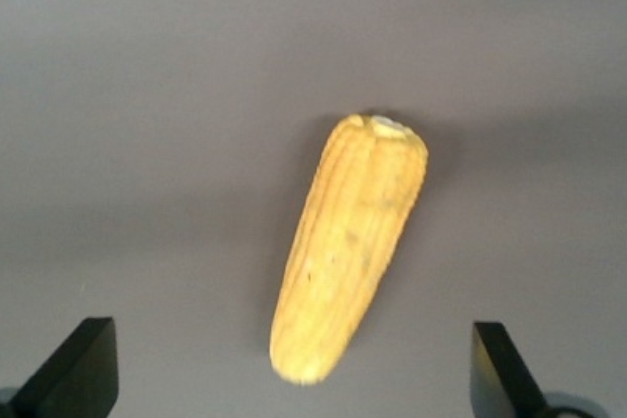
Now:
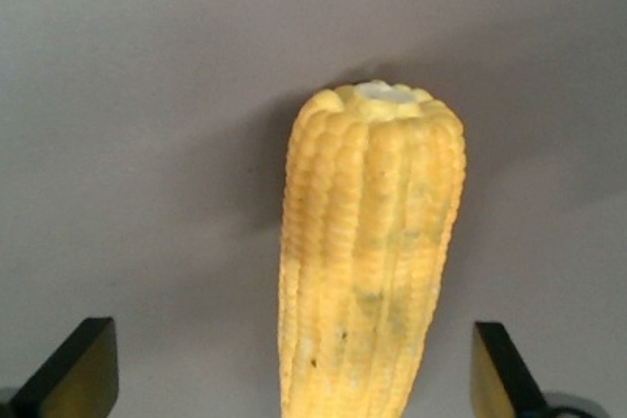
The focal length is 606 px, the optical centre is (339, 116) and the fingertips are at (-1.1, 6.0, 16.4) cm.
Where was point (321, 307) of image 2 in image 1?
[323, 239]
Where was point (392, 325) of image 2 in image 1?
[362, 259]
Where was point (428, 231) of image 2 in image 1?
[395, 205]
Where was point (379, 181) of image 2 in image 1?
[376, 168]
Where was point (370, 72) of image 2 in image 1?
[381, 112]
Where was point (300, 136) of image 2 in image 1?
[336, 136]
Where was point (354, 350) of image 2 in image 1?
[336, 270]
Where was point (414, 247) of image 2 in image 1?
[385, 212]
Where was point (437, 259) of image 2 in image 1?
[398, 225]
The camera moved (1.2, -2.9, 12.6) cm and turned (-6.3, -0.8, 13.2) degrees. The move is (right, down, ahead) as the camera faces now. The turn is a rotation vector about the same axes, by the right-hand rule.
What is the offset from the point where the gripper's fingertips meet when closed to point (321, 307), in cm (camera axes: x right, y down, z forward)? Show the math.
Same point in image 1: (323, 239)
Lens distortion: small
Corrected for the turn = (323, 239) rotated by (6.3, 0.8, -13.2) degrees = (352, 171)
Disparity in y = 171 - 307 = -136 px
Pixels from centre = 171 - 116 = 55 px
Depth = (focal length * move down - pixels from centre * move ahead) / disparity = (606 * (-2.9) - 55 * 12.6) / (-136) = (-1757.4 - 693) / (-136) = -2450.4 / (-136) = 18.0 cm
Right of the camera = (x - centre x) * depth / focal length = (321 - 339) * 18.0 / 606 = -0.5 cm
Down from the camera = (y - centre y) * depth / focal length = (307 - 116) * 18.0 / 606 = 5.7 cm
From the fingertips = (right, down, depth) - fingertips = (-0.5, 5.7, 18.0) - (-1.1, 6.0, 16.4) = (0.6, -0.3, 1.6) cm
Between the fingers? no
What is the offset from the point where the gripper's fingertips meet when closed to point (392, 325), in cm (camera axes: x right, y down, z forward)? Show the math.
Same point in image 1: (362, 259)
Lens distortion: small
Corrected for the turn = (362, 259) rotated by (6.3, 0.8, -13.2) degrees = (394, 181)
Disparity in y = 181 - 325 = -144 px
Pixels from centre = 181 - 116 = 65 px
Depth = (focal length * move down - pixels from centre * move ahead) / disparity = (606 * (-2.9) - 65 * 12.6) / (-144) = (-1757.4 - 819) / (-144) = -2576.4 / (-144) = 17.9 cm
Right of the camera = (x - centre x) * depth / focal length = (392 - 339) * 17.9 / 606 = 1.6 cm
Down from the camera = (y - centre y) * depth / focal length = (325 - 116) * 17.9 / 606 = 6.2 cm
From the fingertips = (right, down, depth) - fingertips = (1.6, 6.2, 17.9) - (-1.1, 6.0, 16.4) = (2.7, 0.2, 1.5) cm
Between the fingers? maybe
